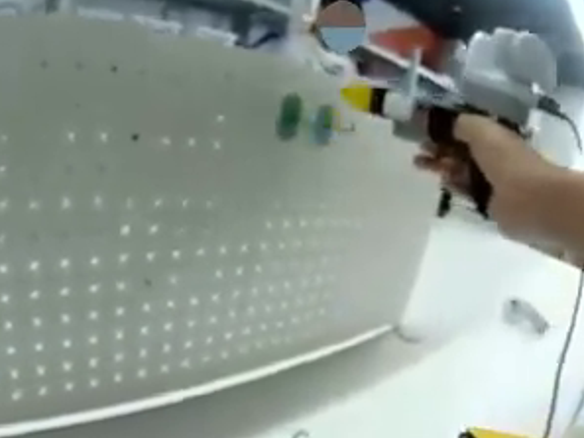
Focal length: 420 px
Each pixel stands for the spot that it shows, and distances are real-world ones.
Input: Distance between the spot at pixel (352, 291) and the spot at pixel (211, 173) please
Output: 30.5 cm
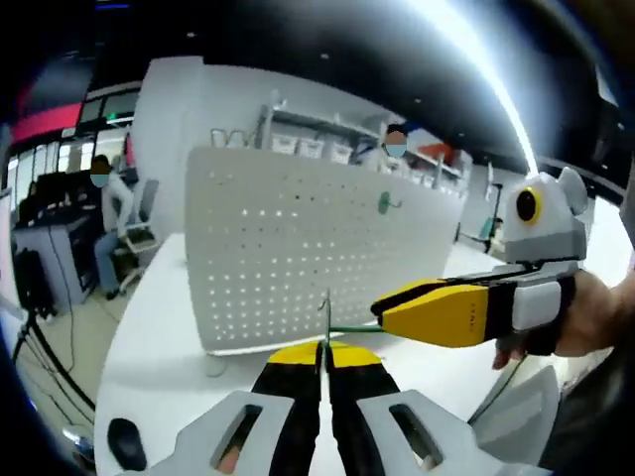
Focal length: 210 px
Input: Distance between the spot at pixel (435, 378) and the spot at pixel (441, 83) please
Output: 312.5 cm
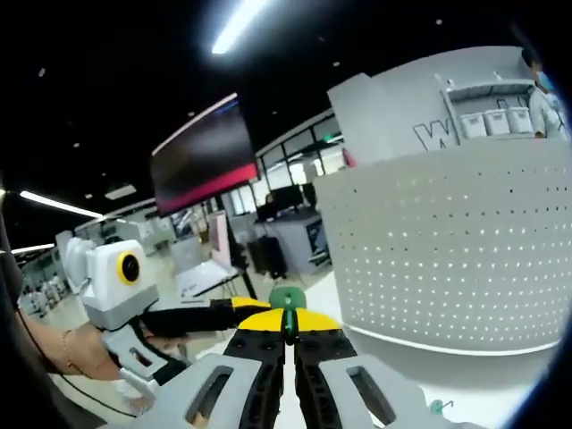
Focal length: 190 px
Input: Distance between the spot at pixel (259, 219) and the spot at pixel (253, 321) please
Output: 298.4 cm
